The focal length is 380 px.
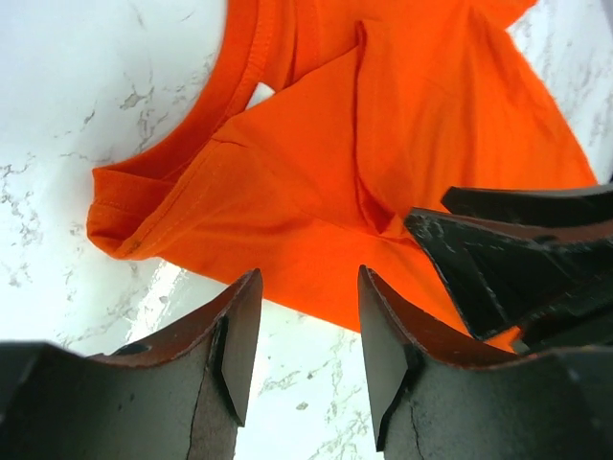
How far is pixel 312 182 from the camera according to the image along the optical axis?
0.25m

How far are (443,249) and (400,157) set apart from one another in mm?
104

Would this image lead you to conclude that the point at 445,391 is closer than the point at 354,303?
Yes

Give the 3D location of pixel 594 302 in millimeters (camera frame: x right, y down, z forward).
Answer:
(113, 28, 149)

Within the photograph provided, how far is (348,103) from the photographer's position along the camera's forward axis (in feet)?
0.84

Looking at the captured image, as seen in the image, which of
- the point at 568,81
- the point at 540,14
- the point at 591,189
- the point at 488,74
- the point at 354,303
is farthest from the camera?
the point at 568,81

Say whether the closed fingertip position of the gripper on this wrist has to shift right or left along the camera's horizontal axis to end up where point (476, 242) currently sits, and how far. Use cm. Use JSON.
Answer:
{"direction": "right", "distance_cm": 8.6}

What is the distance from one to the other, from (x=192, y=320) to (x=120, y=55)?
6.07 inches

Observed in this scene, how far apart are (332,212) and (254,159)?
0.08m

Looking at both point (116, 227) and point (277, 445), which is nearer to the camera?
point (116, 227)

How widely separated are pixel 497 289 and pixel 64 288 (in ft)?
0.71

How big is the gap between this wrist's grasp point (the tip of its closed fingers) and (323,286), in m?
0.13

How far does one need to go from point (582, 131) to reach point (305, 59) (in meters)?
0.46

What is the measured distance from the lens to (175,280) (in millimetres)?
217

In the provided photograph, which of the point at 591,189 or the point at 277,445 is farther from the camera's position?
the point at 277,445

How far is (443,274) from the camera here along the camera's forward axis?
0.694ft

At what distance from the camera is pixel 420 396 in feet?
0.21

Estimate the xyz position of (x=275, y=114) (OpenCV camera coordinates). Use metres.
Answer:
(-0.021, -0.068, 0.220)

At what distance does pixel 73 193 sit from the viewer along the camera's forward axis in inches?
7.11

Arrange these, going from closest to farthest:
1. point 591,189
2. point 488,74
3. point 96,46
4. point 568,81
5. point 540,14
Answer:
point 96,46 < point 591,189 < point 488,74 < point 540,14 < point 568,81

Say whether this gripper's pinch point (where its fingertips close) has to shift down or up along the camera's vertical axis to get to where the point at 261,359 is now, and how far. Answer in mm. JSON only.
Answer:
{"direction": "down", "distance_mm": 71}

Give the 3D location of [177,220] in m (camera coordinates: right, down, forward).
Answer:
(-0.063, -0.005, 0.177)

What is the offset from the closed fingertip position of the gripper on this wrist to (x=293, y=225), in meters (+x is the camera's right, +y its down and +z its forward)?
(-0.010, -0.022, 0.088)

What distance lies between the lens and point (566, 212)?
0.20m

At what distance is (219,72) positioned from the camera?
20.8 cm

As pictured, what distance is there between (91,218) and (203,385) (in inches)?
5.45

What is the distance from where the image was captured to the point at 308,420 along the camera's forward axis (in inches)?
11.75
